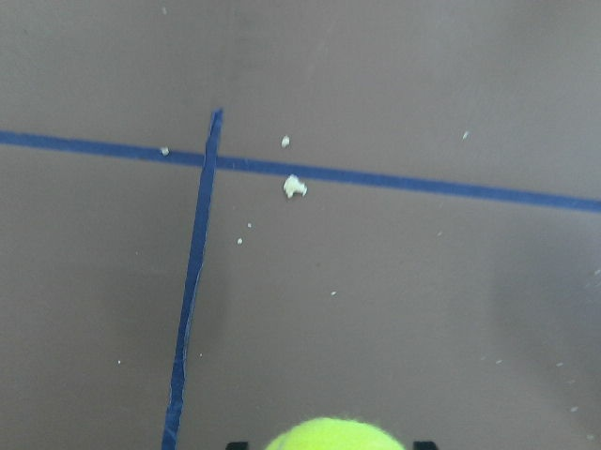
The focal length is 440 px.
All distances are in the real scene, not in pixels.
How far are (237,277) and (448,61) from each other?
230 millimetres

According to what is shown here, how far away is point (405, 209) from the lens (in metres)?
0.314

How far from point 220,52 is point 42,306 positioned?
21.6 cm

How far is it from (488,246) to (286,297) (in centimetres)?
15.0

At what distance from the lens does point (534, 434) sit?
0.964ft

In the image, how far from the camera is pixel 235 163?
1.018ft

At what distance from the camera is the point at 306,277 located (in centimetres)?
30.0

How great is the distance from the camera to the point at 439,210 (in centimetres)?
31.6

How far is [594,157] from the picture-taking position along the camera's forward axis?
0.333 metres

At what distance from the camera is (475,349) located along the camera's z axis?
0.985ft

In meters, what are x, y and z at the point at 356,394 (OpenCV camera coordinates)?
(0.037, 0.111, 0.289)

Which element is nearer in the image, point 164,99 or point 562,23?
point 164,99

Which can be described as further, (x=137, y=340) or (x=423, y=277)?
(x=423, y=277)

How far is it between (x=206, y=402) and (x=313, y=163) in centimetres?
17.7

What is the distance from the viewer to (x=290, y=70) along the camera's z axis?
32.6 cm

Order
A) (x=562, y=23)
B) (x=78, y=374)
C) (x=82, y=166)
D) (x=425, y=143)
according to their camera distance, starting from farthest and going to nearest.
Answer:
1. (x=562, y=23)
2. (x=425, y=143)
3. (x=82, y=166)
4. (x=78, y=374)

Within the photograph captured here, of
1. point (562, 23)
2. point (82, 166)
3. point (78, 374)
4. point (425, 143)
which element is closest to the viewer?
point (78, 374)

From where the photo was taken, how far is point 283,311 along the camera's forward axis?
0.295 m

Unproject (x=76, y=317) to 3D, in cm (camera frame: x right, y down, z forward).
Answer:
(-14.6, 5.9, 28.5)

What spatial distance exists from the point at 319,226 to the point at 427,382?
0.421 ft

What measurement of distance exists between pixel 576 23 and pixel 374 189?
22.4 centimetres

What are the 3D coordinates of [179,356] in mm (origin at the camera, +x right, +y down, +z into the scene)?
(-79, 85, 285)

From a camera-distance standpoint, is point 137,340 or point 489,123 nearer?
point 137,340
